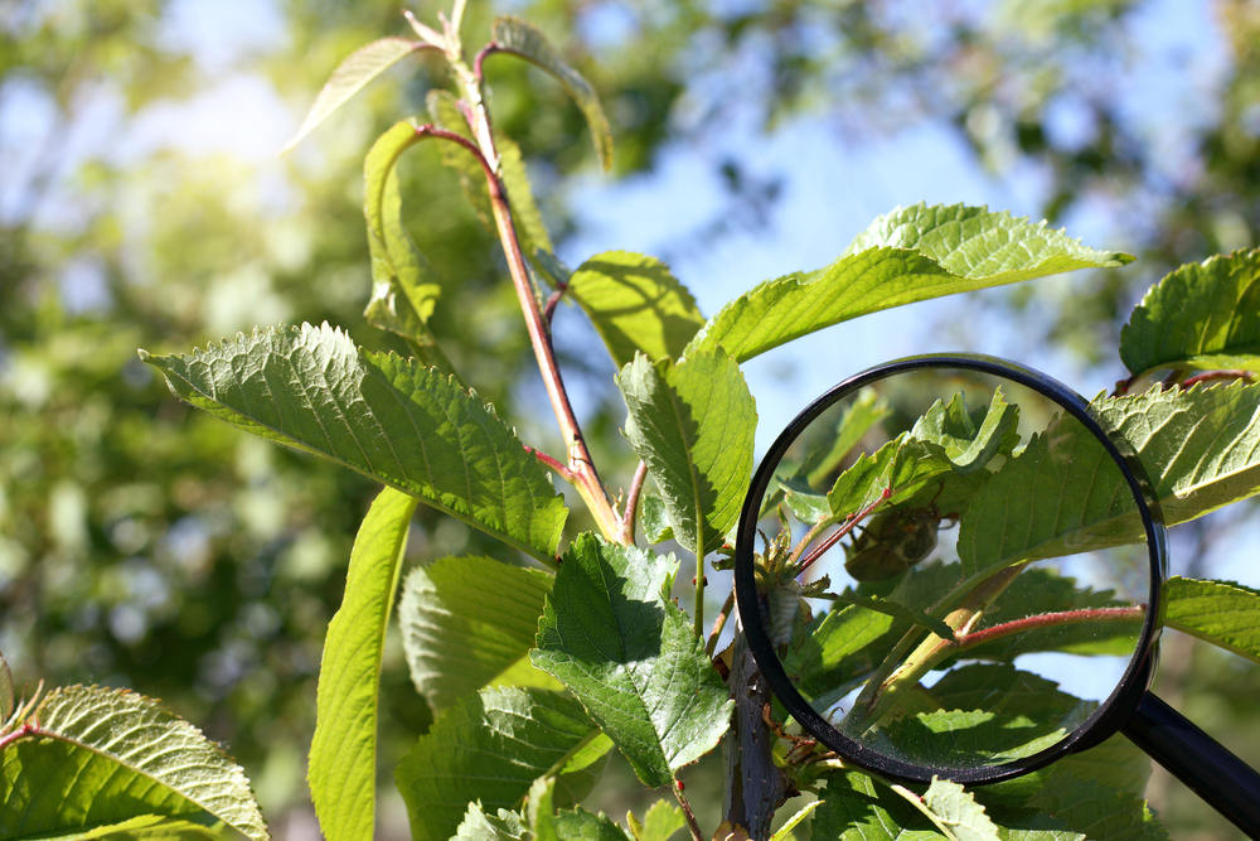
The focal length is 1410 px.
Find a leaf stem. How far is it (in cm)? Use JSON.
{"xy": [533, 310], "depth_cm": 30.7}
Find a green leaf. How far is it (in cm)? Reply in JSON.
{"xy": [899, 272], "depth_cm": 25.6}
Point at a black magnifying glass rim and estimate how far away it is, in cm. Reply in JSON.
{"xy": [984, 773], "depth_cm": 23.4}
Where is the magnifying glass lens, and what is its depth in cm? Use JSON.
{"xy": [950, 569], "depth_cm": 25.3}
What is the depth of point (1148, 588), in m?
0.243
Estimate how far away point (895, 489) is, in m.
0.250
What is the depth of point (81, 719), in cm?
26.4
